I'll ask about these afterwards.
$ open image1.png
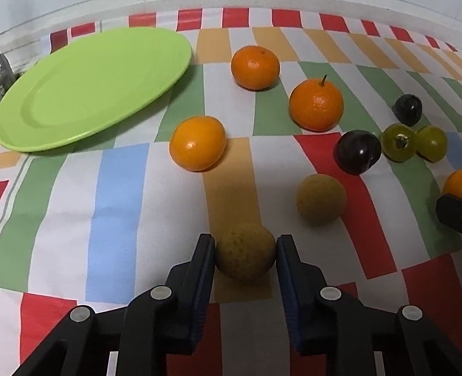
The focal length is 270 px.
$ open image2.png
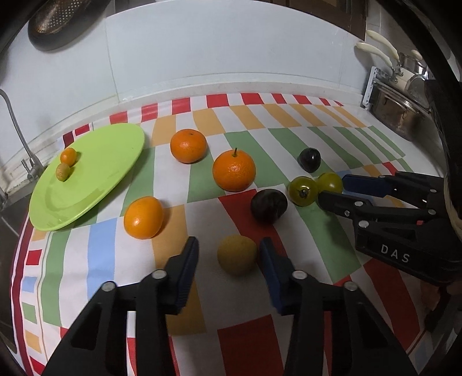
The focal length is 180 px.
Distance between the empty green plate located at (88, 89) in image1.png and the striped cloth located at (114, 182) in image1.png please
13.0 cm.
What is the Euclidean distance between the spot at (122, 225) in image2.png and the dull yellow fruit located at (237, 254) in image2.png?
11.1 cm.
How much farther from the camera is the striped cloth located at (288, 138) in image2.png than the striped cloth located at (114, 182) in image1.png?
7.3 cm.
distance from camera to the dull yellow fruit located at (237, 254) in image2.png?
10.9 cm.
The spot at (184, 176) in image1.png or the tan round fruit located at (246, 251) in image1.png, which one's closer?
The tan round fruit located at (246, 251) in image1.png.
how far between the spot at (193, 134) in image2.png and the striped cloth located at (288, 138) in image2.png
13.8 cm.
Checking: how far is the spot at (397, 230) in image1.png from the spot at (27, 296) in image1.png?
22.0 cm.
